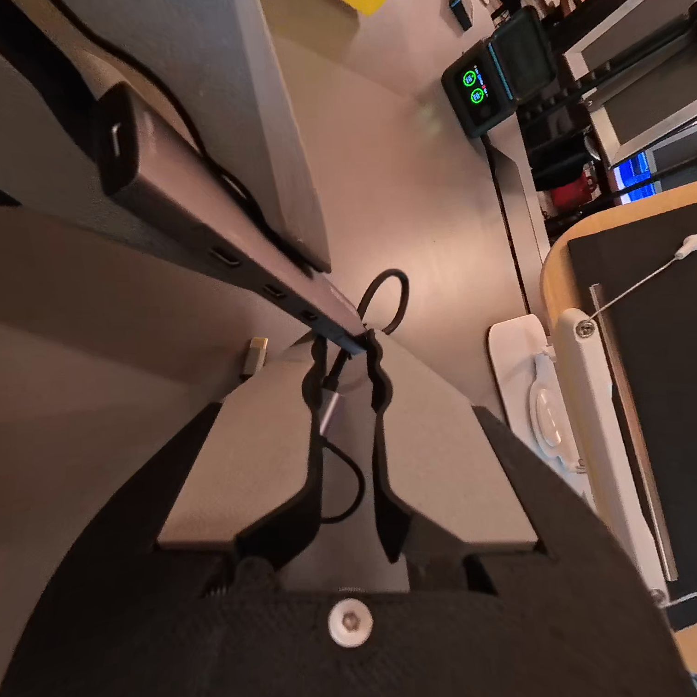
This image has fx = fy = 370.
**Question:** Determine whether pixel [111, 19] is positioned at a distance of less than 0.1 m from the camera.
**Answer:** yes

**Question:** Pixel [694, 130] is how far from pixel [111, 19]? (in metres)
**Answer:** It's about 1.985 m.

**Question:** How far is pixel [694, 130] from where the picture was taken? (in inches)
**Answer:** Approximately 54.4 in.

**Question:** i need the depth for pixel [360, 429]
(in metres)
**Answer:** I'd say 0.215 m.

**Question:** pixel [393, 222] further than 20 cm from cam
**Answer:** yes

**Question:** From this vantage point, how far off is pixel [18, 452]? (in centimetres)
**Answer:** Roughly 11.2 cm from the viewpoint.

